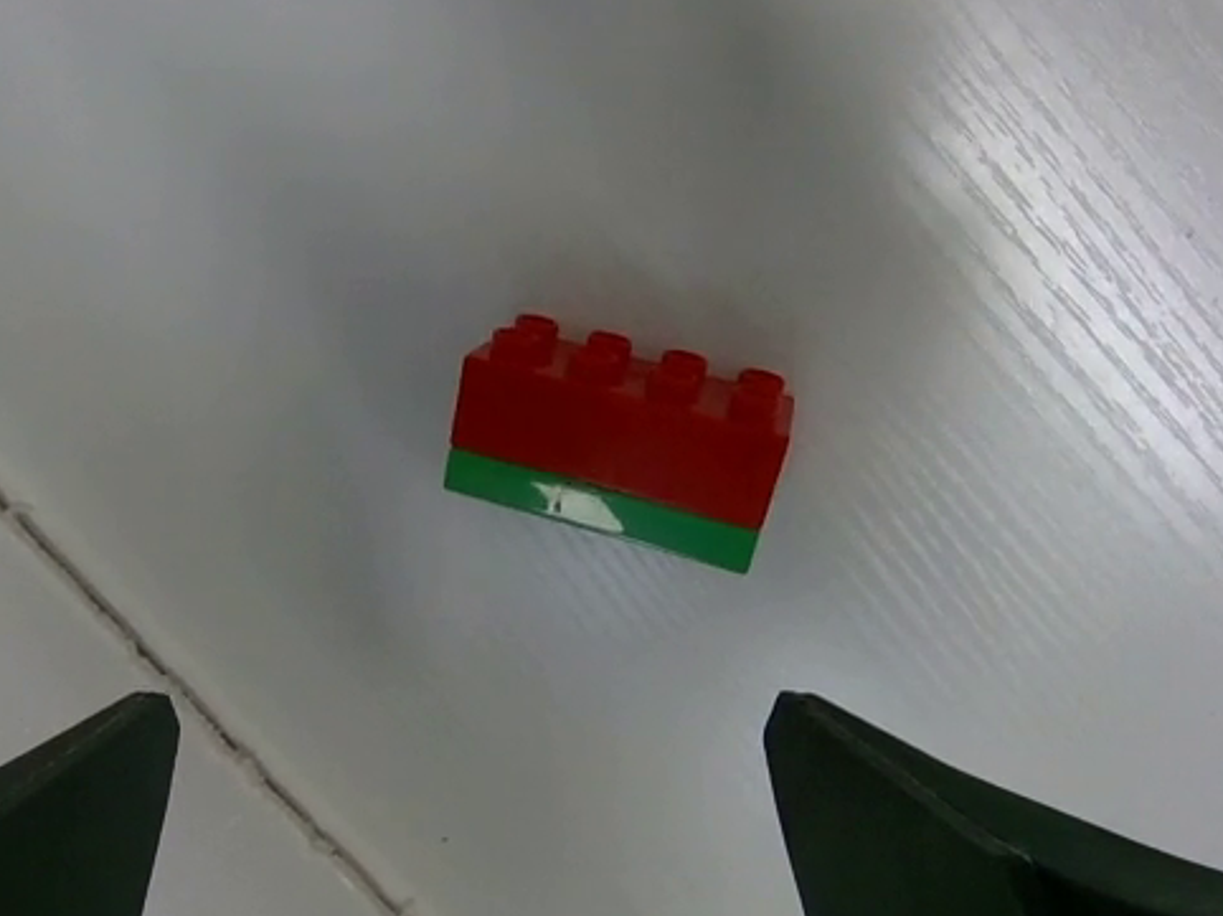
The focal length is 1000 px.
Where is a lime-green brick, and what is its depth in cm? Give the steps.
Position in the image: (579, 503)
Endpoints: (448, 468), (751, 552)
Apparent size = √((751 - 448)² + (552 - 468)²) = 314 px
True size ≈ 6.1 cm
Distance = focal length × true size / apparent size = 1000 × 6.1 / 314 = 19.4 cm
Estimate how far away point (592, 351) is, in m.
0.195
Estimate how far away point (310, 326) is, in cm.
23.2
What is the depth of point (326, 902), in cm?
29.9
